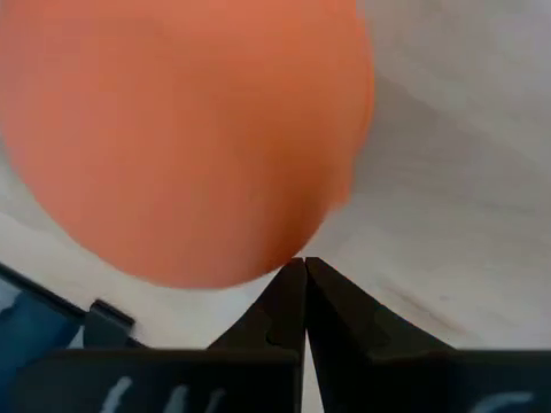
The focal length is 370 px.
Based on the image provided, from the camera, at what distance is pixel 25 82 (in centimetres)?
8.2

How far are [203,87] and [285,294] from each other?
4.7 centimetres

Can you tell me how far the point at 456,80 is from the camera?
0.336ft

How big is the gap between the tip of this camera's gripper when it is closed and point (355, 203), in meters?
0.039

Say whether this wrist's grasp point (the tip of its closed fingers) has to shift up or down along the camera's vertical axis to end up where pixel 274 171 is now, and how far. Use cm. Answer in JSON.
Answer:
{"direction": "up", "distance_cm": 2.7}

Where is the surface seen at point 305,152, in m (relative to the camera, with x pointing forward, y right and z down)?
(0.086, 0.007, -0.013)

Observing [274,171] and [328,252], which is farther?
[328,252]

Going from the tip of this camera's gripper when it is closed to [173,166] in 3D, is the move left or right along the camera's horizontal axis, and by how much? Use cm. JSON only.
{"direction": "left", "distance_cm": 3.1}

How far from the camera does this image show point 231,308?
19.4cm

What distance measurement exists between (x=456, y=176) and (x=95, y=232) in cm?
10.7

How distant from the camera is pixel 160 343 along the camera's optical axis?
237 millimetres

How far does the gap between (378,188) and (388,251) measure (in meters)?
0.028

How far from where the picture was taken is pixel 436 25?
97 mm

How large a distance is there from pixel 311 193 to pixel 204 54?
4.0 centimetres

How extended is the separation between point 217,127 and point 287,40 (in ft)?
0.076

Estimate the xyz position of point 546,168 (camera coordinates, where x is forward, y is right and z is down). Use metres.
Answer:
(0.108, 0.078, -0.011)

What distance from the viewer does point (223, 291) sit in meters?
0.188

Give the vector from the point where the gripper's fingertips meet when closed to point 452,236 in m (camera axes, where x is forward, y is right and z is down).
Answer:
(0.021, 0.054, -0.009)

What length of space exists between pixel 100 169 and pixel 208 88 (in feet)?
0.116

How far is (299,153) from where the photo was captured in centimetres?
8.6

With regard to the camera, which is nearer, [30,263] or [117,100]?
[117,100]

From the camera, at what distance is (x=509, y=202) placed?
0.384 feet

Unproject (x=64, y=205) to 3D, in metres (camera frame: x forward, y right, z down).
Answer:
(0.093, -0.054, 0.000)

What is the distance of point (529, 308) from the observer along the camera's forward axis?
0.450 feet

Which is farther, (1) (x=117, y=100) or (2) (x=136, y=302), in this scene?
(2) (x=136, y=302)

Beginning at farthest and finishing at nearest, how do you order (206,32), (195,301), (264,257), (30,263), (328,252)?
(30,263)
(195,301)
(328,252)
(264,257)
(206,32)

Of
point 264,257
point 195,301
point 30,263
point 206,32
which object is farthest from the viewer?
point 30,263
